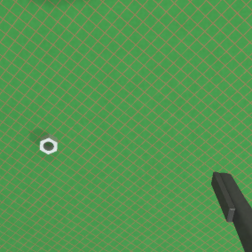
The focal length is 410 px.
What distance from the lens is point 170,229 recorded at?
547mm

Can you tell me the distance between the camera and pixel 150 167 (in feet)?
1.62

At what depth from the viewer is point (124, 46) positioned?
419 millimetres

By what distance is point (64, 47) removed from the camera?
41.4 centimetres

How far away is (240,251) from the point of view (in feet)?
1.89

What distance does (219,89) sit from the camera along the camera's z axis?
451mm

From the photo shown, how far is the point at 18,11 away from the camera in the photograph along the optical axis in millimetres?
392

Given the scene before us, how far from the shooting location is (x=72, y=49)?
1.362ft

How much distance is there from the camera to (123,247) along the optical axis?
557 millimetres
